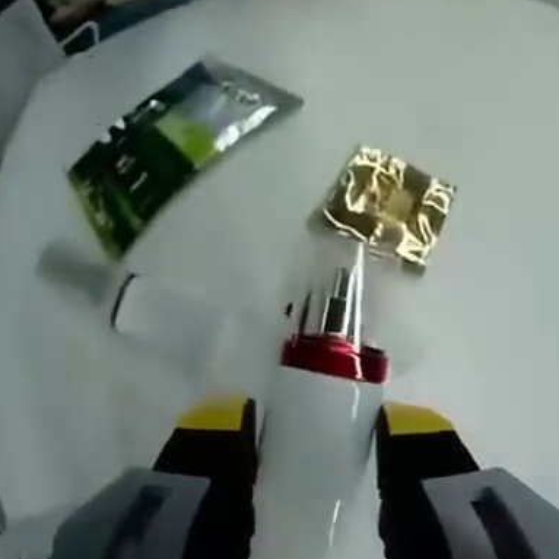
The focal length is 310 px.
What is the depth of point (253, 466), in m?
0.077
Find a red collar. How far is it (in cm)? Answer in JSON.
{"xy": [333, 358], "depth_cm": 9.5}
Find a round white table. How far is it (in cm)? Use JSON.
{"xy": [556, 207], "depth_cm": 16.0}
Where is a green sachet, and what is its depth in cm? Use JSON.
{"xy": [168, 135], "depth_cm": 18.4}
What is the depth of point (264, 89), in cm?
19.6
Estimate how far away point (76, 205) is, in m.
0.173
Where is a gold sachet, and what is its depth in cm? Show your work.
Location: (388, 206)
Edges: (338, 183), (440, 230)
Apparent size = √((440 − 338)² + (230 − 183)²) = 112 px
True size ≈ 6.1 cm
Depth = focal length × true size / apparent size = 310 × 6.1 / 112 = 16.9 cm
